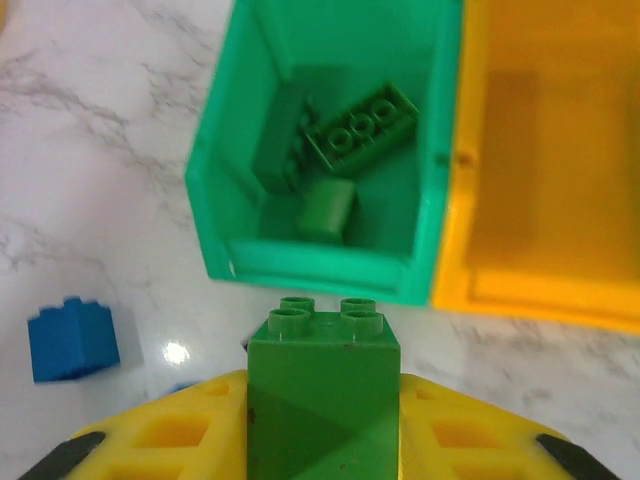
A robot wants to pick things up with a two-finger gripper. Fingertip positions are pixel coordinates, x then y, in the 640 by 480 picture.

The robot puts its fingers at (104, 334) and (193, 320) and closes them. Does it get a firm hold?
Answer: No

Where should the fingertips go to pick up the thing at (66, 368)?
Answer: [[98, 408], [101, 272]]

